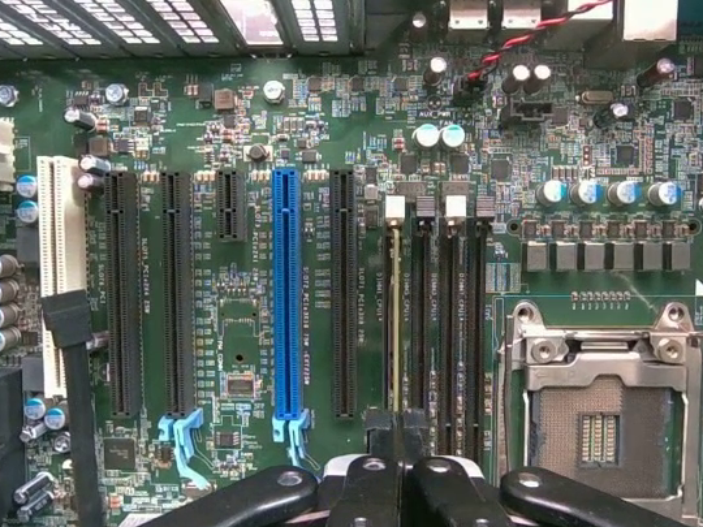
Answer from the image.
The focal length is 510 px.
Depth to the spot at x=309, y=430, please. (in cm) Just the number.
19.6
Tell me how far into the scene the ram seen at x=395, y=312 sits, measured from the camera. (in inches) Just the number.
7.3
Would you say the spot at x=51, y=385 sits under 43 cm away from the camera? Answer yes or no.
yes
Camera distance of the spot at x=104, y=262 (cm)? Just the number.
19.4
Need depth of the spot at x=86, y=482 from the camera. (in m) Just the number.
0.193
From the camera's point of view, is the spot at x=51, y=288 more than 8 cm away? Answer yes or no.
yes
